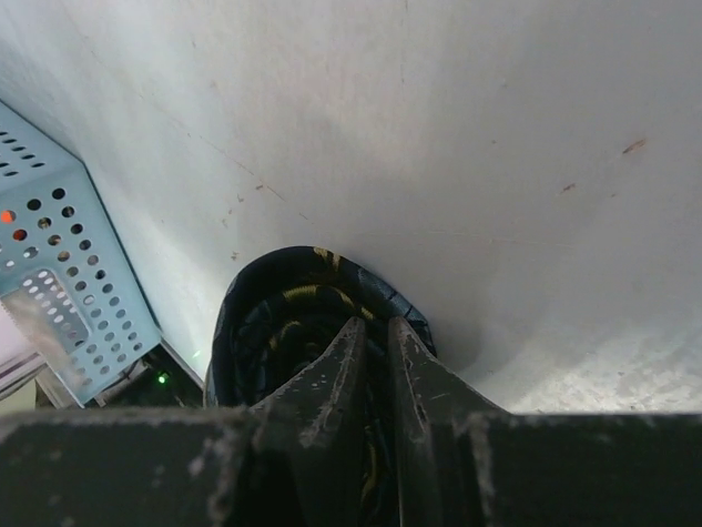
Operator: closest to cam between point (121,164) and point (297,52)?
Robot: Point (297,52)
Operator: What's the spatial distance between point (547,373) and point (297,52), in centimeters?
Robot: 10.6 cm
Operator: Say the depth of point (576,383). Give it in centimeters.
Robot: 11.7 cm
Operator: Does point (291,254) or point (444,158) sit farther from the camera?
Robot: Point (291,254)
Operator: At what distance from the camera does point (622,139) appear, in centimeters?
Robot: 7.9 cm
Operator: Tell me how far into the scene point (547,373) sits, measured from the camera. Give it in centimeters.
Robot: 12.3 cm
